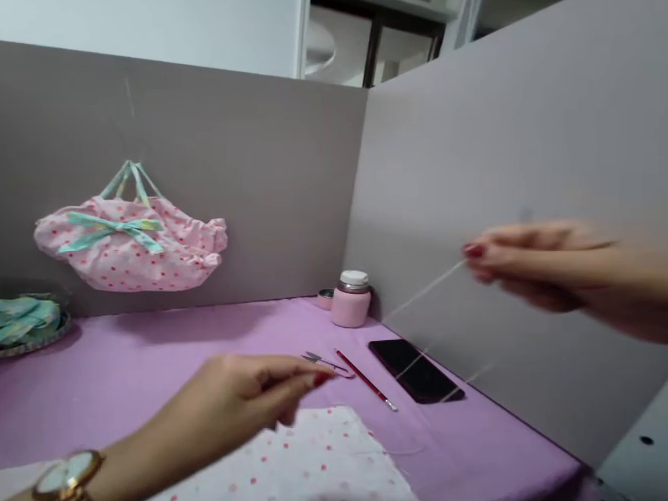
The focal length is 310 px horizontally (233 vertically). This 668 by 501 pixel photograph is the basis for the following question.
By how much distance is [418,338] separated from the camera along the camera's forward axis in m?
0.614

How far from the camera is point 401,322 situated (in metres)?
0.656

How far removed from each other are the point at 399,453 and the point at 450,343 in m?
0.287

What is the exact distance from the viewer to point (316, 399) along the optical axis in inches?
16.11

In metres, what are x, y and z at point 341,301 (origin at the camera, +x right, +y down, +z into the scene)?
(0.012, 0.146, 0.655)

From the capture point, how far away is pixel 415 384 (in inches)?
18.78

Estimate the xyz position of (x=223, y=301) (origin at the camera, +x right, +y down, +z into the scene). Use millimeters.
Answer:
(-274, 168, 722)

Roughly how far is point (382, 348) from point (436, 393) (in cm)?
13.7

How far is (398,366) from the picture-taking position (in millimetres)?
526

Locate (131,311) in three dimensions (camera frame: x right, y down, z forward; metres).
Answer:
(-0.464, 0.183, 0.633)

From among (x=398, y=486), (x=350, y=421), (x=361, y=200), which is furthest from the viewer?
(x=361, y=200)

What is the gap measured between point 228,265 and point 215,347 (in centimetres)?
27.5

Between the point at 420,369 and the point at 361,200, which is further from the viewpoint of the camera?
the point at 361,200

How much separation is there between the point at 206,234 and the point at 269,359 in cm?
43.9

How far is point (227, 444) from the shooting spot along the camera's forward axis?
0.149m

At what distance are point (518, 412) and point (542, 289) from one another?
49.5 cm

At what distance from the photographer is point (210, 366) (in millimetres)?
172

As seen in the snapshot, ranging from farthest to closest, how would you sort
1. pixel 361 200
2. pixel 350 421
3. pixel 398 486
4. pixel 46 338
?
pixel 361 200 → pixel 46 338 → pixel 350 421 → pixel 398 486

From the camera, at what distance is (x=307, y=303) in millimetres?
744

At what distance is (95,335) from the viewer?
509 mm

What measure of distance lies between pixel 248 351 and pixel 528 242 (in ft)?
1.618
